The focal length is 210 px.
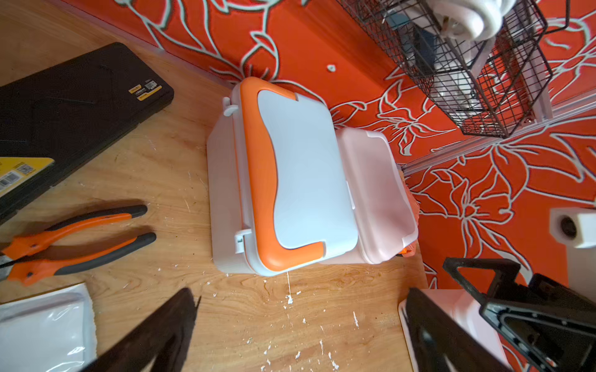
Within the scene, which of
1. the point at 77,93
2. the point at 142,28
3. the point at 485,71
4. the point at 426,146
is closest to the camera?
the point at 77,93

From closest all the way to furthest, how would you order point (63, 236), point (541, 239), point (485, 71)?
point (63, 236) → point (485, 71) → point (541, 239)

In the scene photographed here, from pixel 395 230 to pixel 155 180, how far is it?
368 millimetres

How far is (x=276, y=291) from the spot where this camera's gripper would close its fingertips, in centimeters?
28.2

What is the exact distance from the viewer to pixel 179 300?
0.084 metres

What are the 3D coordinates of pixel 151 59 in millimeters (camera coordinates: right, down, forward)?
(-241, -180, 334)

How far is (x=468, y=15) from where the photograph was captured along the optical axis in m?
0.142

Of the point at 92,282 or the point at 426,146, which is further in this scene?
the point at 426,146

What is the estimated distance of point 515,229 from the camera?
591 millimetres

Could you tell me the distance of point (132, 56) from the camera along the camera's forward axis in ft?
0.955

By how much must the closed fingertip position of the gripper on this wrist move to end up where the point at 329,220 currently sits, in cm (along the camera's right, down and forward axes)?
(3.4, -0.5, 15.6)

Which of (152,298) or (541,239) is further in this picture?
(541,239)

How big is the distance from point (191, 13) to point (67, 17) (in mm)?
154

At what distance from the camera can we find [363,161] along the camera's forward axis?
344 mm

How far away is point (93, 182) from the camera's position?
0.246 m

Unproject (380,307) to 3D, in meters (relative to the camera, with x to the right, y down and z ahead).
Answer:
(0.187, 0.283, 0.492)

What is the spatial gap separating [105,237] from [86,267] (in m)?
0.034

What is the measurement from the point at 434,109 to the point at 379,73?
225 millimetres

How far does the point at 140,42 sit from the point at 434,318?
48.1cm

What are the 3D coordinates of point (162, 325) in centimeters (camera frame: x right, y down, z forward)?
(-4.9, 4.8, 7.4)

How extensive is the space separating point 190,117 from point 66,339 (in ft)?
0.927

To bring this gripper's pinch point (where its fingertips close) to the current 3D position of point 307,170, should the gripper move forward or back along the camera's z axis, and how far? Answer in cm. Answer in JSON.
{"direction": "forward", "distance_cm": 15.6}

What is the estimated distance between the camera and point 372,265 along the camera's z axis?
1.702ft

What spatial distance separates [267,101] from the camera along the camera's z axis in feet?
0.819

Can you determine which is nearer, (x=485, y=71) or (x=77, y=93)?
(x=77, y=93)

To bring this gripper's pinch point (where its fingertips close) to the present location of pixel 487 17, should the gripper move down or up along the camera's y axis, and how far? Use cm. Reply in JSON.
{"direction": "up", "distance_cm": 15.4}

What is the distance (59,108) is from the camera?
0.750 feet
